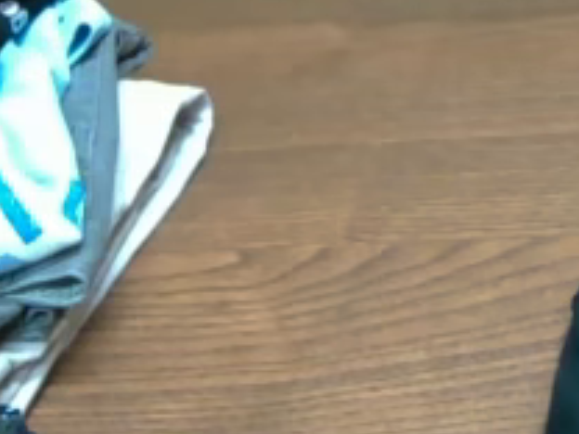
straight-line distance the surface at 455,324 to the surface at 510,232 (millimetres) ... 65
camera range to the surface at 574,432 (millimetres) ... 298
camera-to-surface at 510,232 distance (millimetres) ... 398
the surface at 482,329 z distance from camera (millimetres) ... 351
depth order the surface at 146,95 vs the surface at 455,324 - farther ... surface at 146,95
